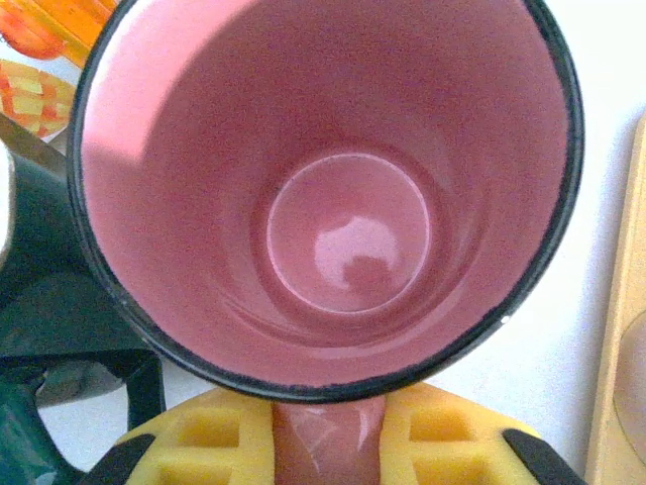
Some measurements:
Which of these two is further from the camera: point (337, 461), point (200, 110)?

Point (200, 110)

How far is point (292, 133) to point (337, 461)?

Roughly 0.089 metres

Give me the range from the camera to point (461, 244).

Roughly 0.100 metres

